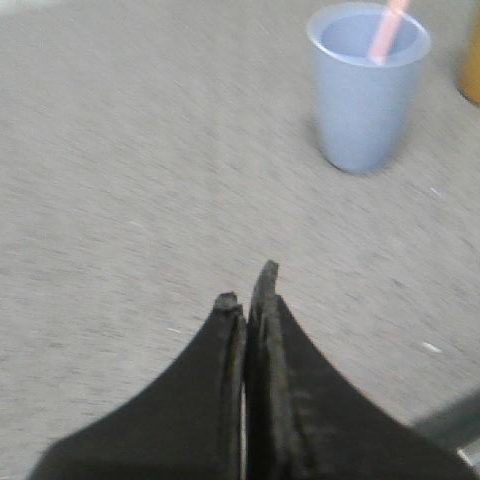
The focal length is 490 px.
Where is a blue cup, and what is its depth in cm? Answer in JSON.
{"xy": [364, 97], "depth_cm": 34.4}
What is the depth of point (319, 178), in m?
0.407
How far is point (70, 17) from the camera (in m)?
0.632
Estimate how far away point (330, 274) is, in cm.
34.0
